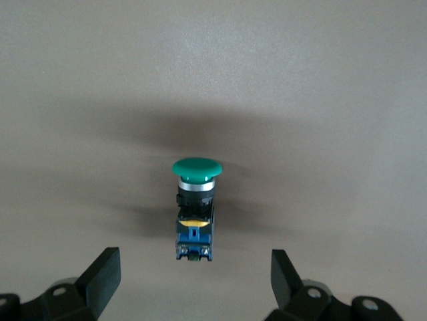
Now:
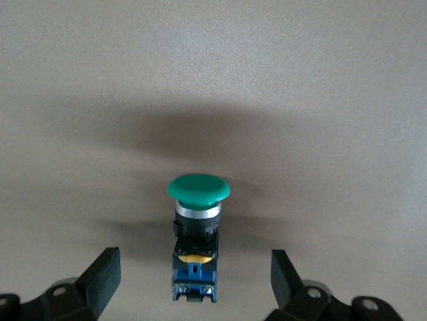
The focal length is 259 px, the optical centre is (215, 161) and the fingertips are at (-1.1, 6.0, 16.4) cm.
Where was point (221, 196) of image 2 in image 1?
[215, 173]
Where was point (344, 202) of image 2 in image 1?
[327, 192]
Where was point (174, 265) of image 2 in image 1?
[177, 230]
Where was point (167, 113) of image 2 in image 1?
[171, 108]
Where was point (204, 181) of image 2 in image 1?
[201, 162]
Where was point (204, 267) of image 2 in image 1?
[201, 231]
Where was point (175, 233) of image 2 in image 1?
[178, 204]
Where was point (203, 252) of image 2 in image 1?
[201, 218]
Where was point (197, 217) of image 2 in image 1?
[195, 190]
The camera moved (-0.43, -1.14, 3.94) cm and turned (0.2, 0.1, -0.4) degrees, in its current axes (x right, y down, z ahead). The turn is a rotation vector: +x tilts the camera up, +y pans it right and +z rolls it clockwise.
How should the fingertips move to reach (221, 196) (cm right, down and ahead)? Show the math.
Same point in image 1: (215, 173)
Lens distortion: small
With the camera's turn undone = (215, 173) rotated by (-0.2, -0.1, 0.4) degrees = (214, 174)
Parallax in y = 174 - 196 = -22 px
Pixels from centre = 174 - 161 = 13 px
Depth = (focal length × move down - pixels from centre × move ahead) / parallax = (259 × (-1.14) - 13 × 3.94) / (-22) = (-295.26 - 51.22) / (-22) = -346.48 / (-22) = 15.7 cm
Right of the camera = (x - centre x) × depth / focal length = (221 - 215) × 15.7 / 259 = 0.4 cm
Down from the camera = (y - centre y) × depth / focal length = (196 - 161) × 15.7 / 259 = 2.1 cm
Offset = (right, down, depth) - fingertips = (0.4, 2.1, 15.7) - (-1.1, 6.0, 16.4) = (1.5, -3.9, -0.7) cm
Between the fingers? no
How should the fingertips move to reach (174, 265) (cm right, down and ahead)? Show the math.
Same point in image 1: (177, 230)
Lens distortion: small
With the camera's turn undone = (177, 230) rotated by (-0.2, -0.1, 0.4) degrees = (176, 231)
Parallax in y = 231 - 265 = -34 px
Pixels from centre = 231 - 161 = 70 px
Depth = (focal length × move down - pixels from centre × move ahead) / parallax = (259 × (-1.14) - 70 × 3.94) / (-34) = (-295.26 - 275.8) / (-34) = -571.06 / (-34) = 16.8 cm
Right of the camera = (x - centre x) × depth / focal length = (174 - 215) × 16.8 / 259 = -2.7 cm
Down from the camera = (y - centre y) × depth / focal length = (265 - 161) × 16.8 / 259 = 6.7 cm
Offset = (right, down, depth) - fingertips = (-2.7, 6.7, 16.8) - (-1.1, 6.0, 16.4) = (-1.6, 0.7, 0.4) cm
Between the fingers? yes
